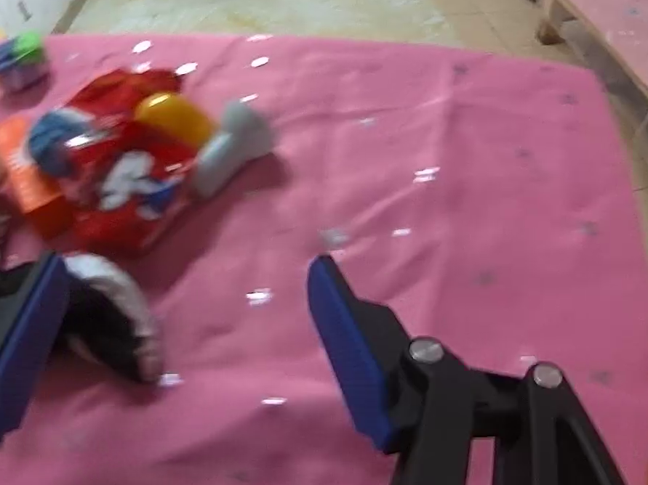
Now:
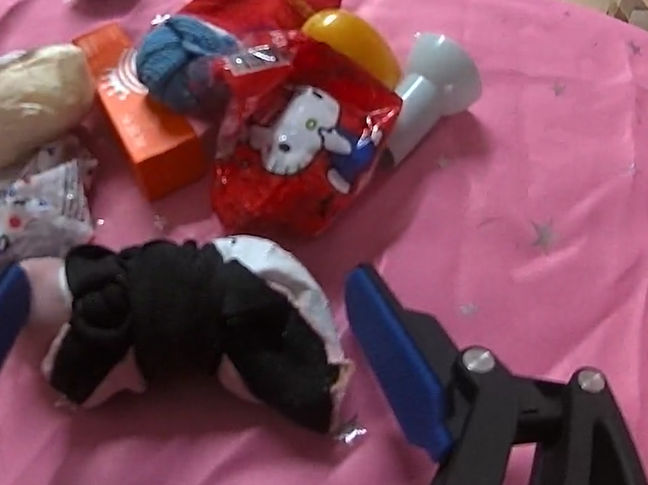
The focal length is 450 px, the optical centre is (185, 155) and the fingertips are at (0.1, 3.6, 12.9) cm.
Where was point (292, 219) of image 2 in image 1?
[122, 241]
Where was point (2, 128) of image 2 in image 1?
out of view
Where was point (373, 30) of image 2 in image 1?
[192, 104]
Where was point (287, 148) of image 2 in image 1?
[111, 194]
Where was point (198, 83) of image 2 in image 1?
[60, 156]
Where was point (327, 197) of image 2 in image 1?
[138, 224]
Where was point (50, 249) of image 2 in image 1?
out of view
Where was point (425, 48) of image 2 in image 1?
[229, 111]
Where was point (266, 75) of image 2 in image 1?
[97, 148]
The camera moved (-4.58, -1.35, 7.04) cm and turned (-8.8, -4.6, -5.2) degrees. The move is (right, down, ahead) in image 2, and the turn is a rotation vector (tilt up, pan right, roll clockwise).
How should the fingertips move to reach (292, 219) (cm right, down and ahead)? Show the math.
Same point in image 1: (122, 241)
Lens distortion: small
Corrected for the turn = (122, 241) rotated by (8.8, 4.6, 5.2) degrees = (155, 166)
Disparity in x = 155 - 292 = -137 px
Pixels from centre = 155 - 185 = -30 px
Depth = (focal length * move right - pixels from centre * move ahead) / disparity = (450 * (-4.58) - (-30) * 7.04) / (-137) = (-2061 - (-211.2)) / (-137) = -1849.8 / (-137) = 13.5 cm
Right of the camera = (x - centre x) * depth / focal length = (292 - 185) * 13.5 / 450 = 3.2 cm
Down from the camera = (y - centre y) * depth / focal length = (219 - 155) * 13.5 / 450 = 1.9 cm
From the fingertips = (right, down, depth) - fingertips = (3.2, 1.9, 13.5) - (0.1, 3.6, 12.9) = (3.1, -1.7, 0.6) cm
If I closed now, would that point be between the fingertips? maybe
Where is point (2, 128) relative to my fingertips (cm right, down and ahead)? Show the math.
Same point in image 1: out of view, so can't triangulate
Depth by eye: about 15.0 cm
Right of the camera: about -6.5 cm
Down from the camera: about -1.0 cm
From the fingertips = (right, down, depth) - fingertips = (-6.5, -1.0, 15.0) - (0.1, 3.6, 12.9) = (-6.6, -4.6, 2.1) cm
If I closed now, would that point be between the fingertips? no
